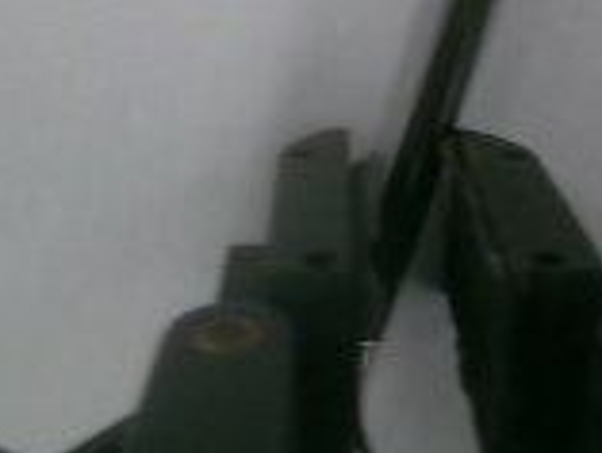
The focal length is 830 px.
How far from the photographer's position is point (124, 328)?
0.113 meters

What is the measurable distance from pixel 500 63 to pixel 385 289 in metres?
0.033

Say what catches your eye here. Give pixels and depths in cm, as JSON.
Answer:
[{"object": "thin black stick", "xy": [481, 17], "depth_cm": 10.4}]

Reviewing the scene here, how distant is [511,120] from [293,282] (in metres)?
0.049

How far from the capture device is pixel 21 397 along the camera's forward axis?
0.115m

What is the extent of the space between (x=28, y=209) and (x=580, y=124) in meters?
0.073

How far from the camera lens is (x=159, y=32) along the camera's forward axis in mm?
104

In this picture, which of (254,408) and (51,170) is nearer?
(254,408)

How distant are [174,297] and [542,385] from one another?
0.055 m

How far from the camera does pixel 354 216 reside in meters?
0.080

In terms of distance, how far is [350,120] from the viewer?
107 millimetres

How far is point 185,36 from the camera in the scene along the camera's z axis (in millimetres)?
104

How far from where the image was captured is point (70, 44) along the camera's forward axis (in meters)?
0.104

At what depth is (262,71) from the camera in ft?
0.346

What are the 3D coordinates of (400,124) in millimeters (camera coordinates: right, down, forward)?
(13, -13, 107)

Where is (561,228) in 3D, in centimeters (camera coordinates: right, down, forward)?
(2.4, 0.0, 7.6)

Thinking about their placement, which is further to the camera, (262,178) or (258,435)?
(262,178)
